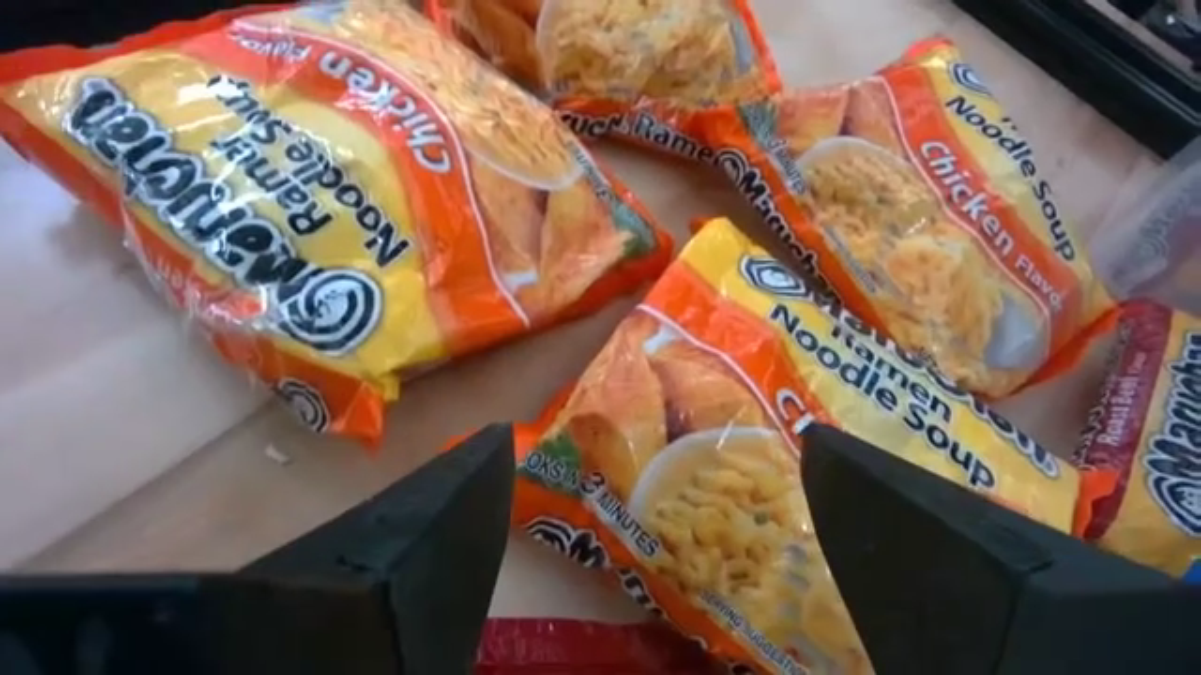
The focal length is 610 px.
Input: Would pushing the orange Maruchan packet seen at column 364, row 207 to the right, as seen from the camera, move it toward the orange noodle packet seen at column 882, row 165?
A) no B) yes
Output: B)
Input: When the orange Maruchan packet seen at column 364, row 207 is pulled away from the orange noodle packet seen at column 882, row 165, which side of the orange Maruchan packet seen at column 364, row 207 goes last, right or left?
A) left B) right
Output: B)
